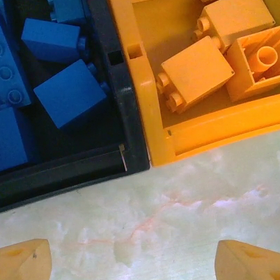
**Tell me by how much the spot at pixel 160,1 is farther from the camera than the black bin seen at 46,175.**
About 5.8 centimeters further away.

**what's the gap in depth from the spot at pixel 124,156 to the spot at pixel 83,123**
The gap is 3.6 centimeters.

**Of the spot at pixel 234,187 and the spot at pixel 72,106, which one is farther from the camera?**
Farther: the spot at pixel 234,187

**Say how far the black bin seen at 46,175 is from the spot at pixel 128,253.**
I'd say 8.5 centimeters.

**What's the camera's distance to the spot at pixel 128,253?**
I'd estimate 19.8 centimeters.

